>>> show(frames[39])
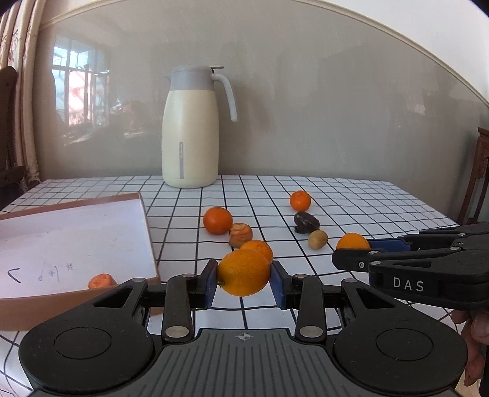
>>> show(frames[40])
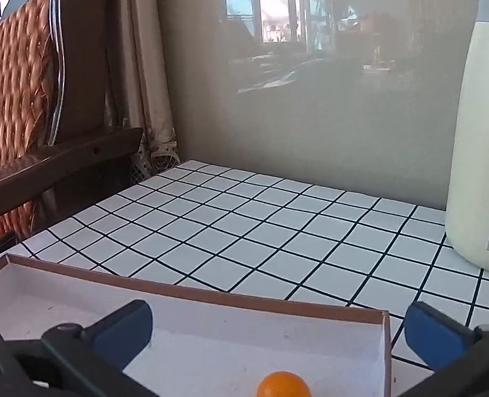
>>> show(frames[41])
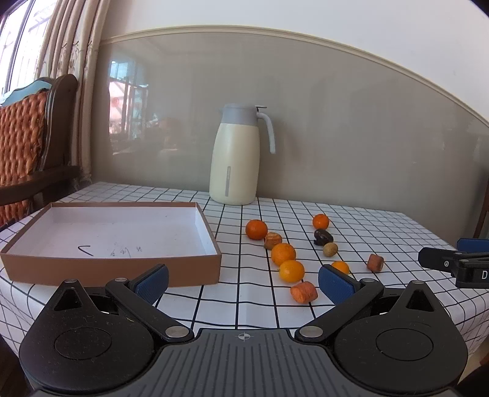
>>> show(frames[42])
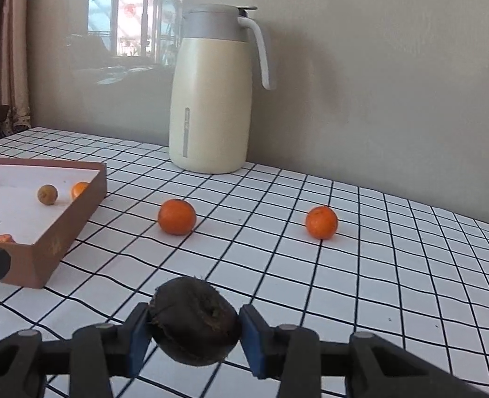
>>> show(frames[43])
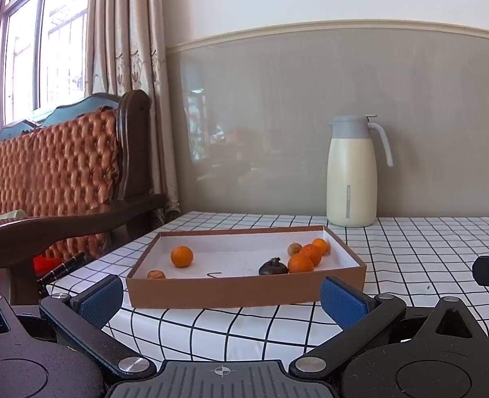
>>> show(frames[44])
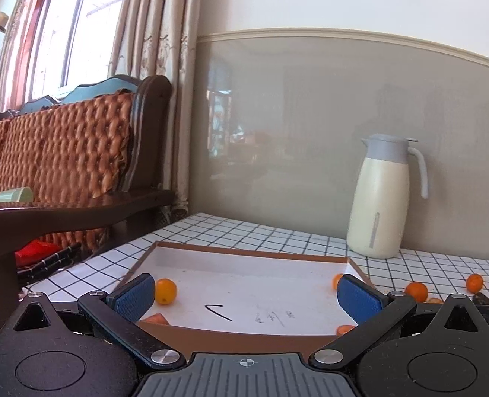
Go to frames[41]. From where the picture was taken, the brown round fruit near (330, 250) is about 388 millimetres away.
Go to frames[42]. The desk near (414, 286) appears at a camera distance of 343 millimetres.
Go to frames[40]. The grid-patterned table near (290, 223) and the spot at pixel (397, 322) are 182 millimetres apart.
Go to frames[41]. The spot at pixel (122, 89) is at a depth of 637 millimetres.
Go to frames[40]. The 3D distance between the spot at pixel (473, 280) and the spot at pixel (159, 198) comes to 396 millimetres.
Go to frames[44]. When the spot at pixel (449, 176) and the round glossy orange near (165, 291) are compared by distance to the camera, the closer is the round glossy orange near (165, 291).
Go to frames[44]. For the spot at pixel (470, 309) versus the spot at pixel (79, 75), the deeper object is the spot at pixel (79, 75).
